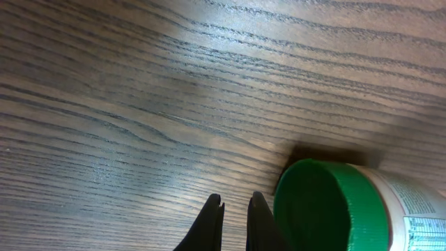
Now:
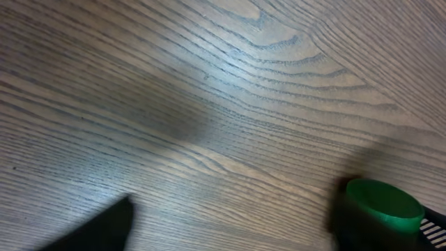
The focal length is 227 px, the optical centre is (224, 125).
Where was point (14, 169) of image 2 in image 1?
out of view
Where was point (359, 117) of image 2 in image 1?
[399, 36]
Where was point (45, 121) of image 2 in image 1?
out of view
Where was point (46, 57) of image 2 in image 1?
out of view
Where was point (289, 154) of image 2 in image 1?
[278, 108]
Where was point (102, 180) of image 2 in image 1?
out of view
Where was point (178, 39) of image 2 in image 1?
out of view
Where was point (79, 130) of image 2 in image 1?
out of view
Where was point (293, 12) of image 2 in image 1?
out of view
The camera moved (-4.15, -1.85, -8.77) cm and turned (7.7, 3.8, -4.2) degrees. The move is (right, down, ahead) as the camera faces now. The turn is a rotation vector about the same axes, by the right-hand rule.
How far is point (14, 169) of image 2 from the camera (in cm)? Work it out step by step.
In image 1: out of view, so can't triangulate
Depth ≈ 16.9 cm
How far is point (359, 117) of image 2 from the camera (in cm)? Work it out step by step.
In image 1: (399, 36)
Lens distortion: small
Corrected for the turn = (399, 36) rotated by (-7.7, -3.8, 4.2) degrees = (375, 84)
Shift in y = 84 - 117 = -33 px
Pixels from centre = 84 - 125 = -41 px
Depth = (focal length · move down - pixels from centre · move ahead) / shift = (227 · (-1.85) - (-41) · (-8.77)) / (-33) = (-419.95 - 359.57) / (-33) = -779.52 / (-33) = 23.6 cm
